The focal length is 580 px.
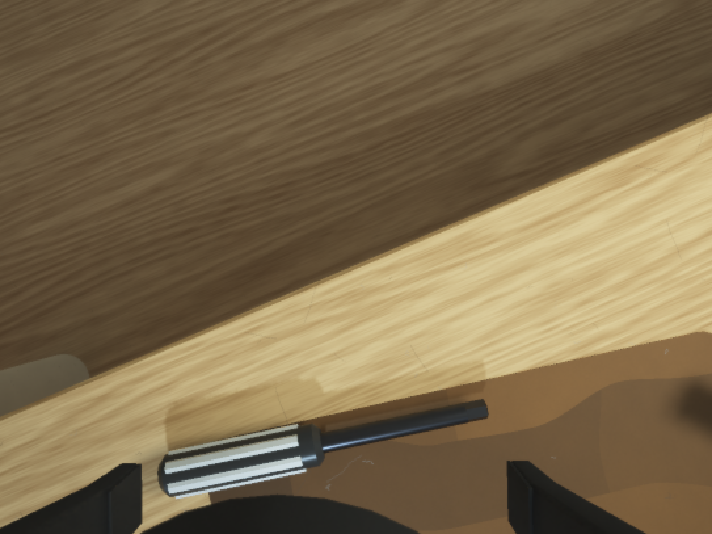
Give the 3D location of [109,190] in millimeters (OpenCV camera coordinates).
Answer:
(-428, -132, 988)

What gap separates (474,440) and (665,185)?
0.513 ft

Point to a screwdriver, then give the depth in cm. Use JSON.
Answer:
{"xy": [291, 449], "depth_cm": 26.3}

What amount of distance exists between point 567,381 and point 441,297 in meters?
0.074

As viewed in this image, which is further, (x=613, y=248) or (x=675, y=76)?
(x=675, y=76)

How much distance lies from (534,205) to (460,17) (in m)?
0.823

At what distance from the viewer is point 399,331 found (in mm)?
285

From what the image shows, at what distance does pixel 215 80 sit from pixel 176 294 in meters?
0.377

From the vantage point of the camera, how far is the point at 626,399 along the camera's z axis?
11.23 inches

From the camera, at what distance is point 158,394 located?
28.3 cm

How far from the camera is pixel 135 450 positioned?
11.12 inches

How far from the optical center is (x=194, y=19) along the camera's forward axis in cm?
99.3

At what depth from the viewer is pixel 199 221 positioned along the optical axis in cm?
98.9

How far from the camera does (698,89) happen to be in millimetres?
1003

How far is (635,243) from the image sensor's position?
0.287 m

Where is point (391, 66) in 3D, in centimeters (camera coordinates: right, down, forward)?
(6.1, -34.7, 99.7)
